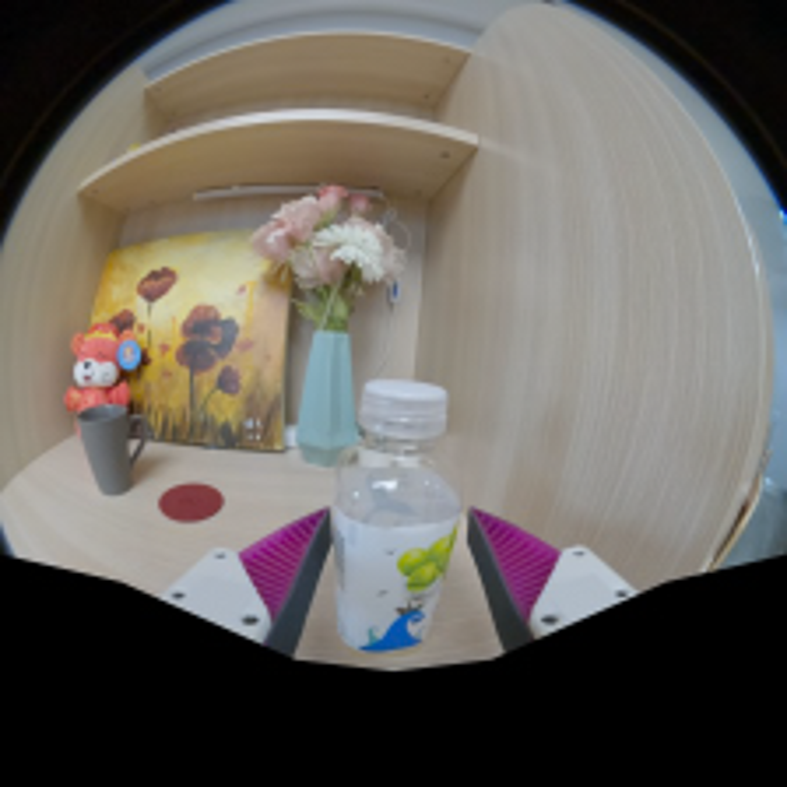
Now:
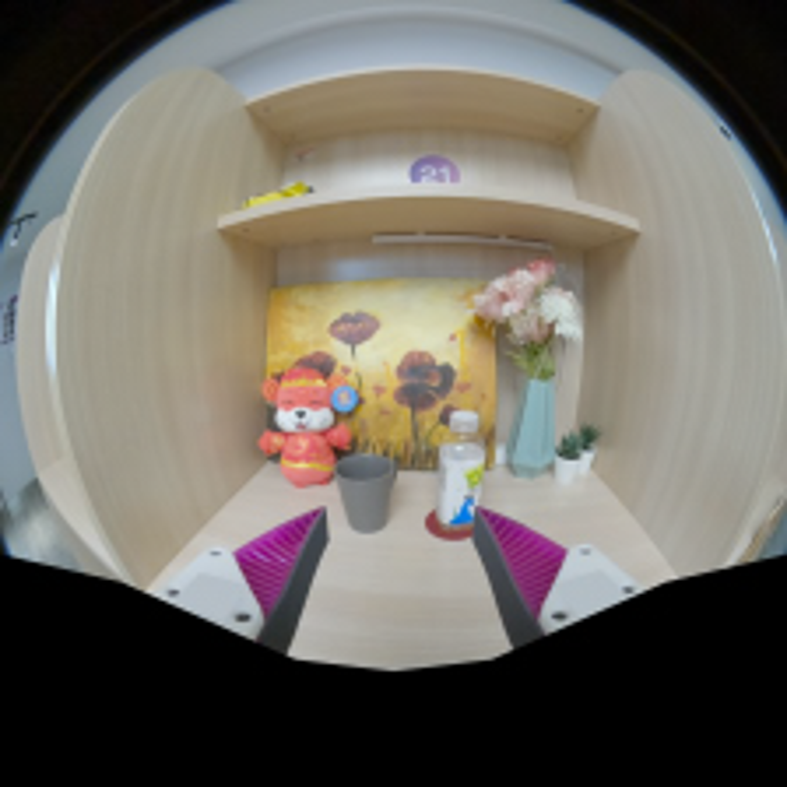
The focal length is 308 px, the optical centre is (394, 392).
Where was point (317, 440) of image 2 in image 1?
[100, 396]
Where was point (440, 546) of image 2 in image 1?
[160, 523]
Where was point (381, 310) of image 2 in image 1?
[181, 265]
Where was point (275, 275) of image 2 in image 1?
[117, 241]
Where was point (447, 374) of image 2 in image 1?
[230, 330]
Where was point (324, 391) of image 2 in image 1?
[112, 345]
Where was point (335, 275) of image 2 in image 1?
[158, 235]
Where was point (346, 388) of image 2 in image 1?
[131, 342]
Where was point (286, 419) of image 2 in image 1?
[78, 372]
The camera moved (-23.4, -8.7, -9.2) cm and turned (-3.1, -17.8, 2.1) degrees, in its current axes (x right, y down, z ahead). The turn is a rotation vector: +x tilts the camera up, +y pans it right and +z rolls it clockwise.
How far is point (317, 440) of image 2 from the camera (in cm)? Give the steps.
Same point in image 1: (100, 396)
Lens distortion: too large to triangulate
Estimated depth ≈ 55.9 cm
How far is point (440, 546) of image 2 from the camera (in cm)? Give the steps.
Same point in image 1: (160, 523)
Lens distortion: too large to triangulate
Estimated depth ≈ 40.4 cm
